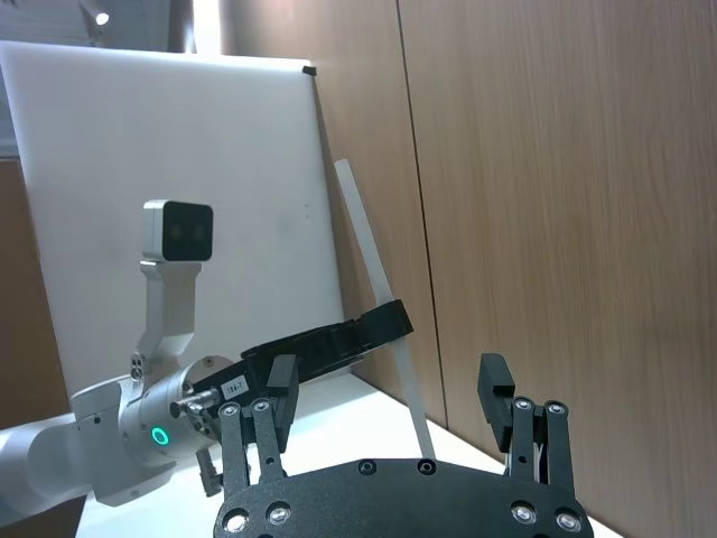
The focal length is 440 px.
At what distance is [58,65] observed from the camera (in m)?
0.722

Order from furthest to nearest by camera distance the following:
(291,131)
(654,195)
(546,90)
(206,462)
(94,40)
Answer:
(94,40), (291,131), (546,90), (654,195), (206,462)

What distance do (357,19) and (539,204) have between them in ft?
1.547

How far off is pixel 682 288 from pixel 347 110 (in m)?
0.618

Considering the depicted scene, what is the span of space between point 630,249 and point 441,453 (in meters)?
0.389

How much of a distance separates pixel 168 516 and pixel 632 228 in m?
0.621

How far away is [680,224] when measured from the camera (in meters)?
0.332

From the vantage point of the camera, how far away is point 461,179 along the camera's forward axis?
1.817ft

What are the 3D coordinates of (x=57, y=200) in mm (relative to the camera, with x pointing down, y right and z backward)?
(-115, -506, -728)

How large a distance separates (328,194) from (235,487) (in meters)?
0.853

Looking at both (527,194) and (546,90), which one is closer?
(546,90)

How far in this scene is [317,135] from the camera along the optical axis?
36.76 inches

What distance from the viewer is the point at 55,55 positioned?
0.719 m

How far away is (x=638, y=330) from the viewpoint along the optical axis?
0.378 metres

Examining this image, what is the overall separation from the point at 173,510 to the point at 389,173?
57.0 cm

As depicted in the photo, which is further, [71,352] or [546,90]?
[71,352]

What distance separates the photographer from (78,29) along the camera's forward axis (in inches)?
117.49

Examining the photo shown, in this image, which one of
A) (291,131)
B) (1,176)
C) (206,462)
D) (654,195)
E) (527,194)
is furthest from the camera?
(291,131)

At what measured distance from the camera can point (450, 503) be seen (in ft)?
0.355

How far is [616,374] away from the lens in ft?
1.329

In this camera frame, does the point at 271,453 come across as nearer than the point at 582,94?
Yes

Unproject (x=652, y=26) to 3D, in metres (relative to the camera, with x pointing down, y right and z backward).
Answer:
(-0.181, 0.218, -0.325)

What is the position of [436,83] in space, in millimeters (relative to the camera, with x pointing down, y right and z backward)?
(-239, 98, -565)
